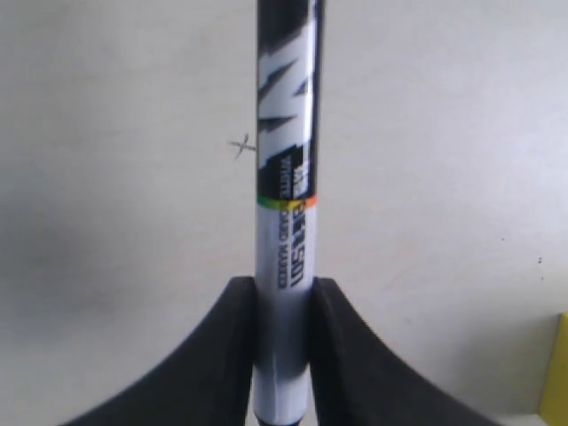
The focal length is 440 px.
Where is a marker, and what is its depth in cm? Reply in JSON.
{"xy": [288, 66], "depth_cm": 8.6}
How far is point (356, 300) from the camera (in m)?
0.171
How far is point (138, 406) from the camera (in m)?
0.062
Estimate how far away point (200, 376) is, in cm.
7.1
